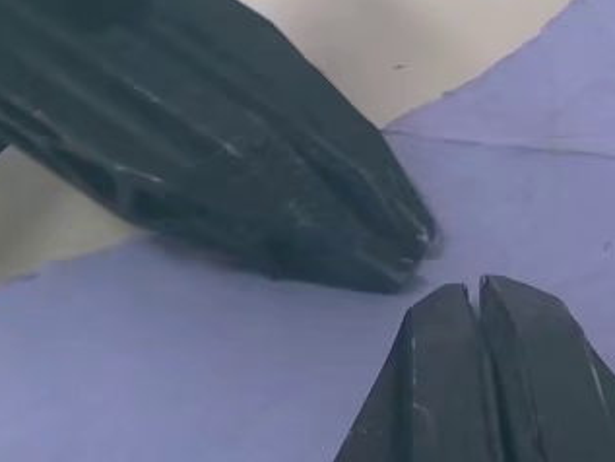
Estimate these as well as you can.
<question>Of the spot at 470,391 and the spot at 59,140, which lies nearer to the camera?</question>
<answer>The spot at 470,391</answer>
<question>Of the spot at 550,451 and the spot at 222,282, which lies nearer to the camera?</question>
<answer>The spot at 550,451</answer>
<question>How far away does the spot at 187,431 sit from the point where this was shot (inches)?</question>
<answer>4.0 inches</answer>
<question>Give me the direct distance from the spot at 59,140 to the spot at 550,451. I need it in inches.</question>
<answer>2.9 inches</answer>
<question>What's the distance to the spot at 398,171 from the camera position (inches)?</question>
<answer>4.1 inches</answer>
<question>From the camera's point of view, is the spot at 193,356 more than 9 inches away? True or false?</question>
<answer>False</answer>
<question>Let me check the distance from the spot at 222,282 to the spot at 187,431. I need it in inches.</question>
<answer>0.9 inches</answer>
